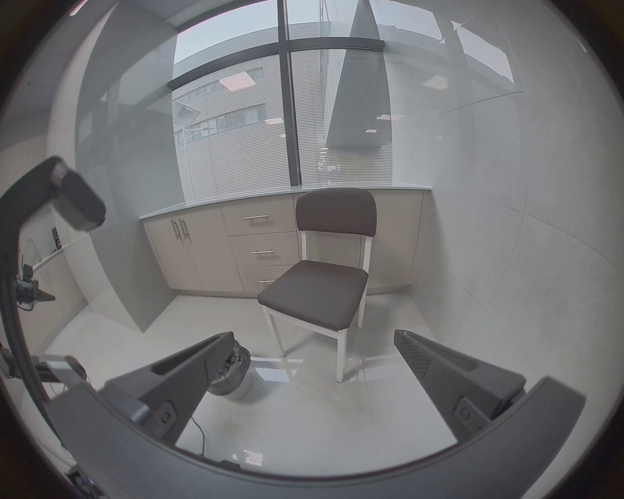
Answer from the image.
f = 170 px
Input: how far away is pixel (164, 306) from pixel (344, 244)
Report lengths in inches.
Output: 62.8 in
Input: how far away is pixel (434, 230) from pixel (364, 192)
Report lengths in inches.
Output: 20.7 in
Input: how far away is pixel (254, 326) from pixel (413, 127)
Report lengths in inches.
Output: 66.1 in
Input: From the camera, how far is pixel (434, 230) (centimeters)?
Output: 83.2 cm
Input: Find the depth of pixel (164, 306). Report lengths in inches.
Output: 44.9 in
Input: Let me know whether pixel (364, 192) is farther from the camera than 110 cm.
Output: no
